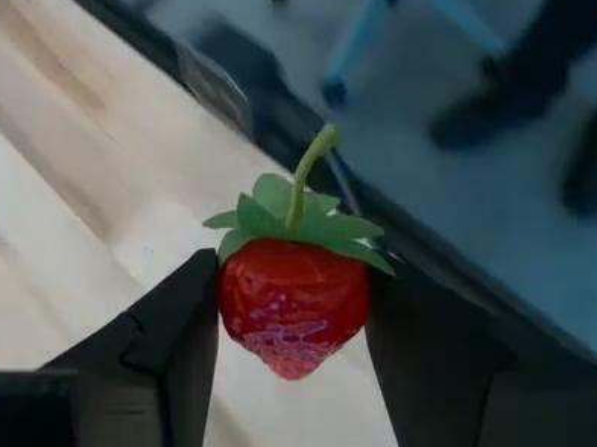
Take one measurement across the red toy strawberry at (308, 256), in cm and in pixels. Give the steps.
Physical span ≈ 3.7 cm
Edges: (223, 322), (359, 219)
Span in the image = √((359 - 223)² + (322 - 219)²) = 171 px
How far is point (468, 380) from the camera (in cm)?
6.3
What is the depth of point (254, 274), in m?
0.092
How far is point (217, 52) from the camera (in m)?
0.250
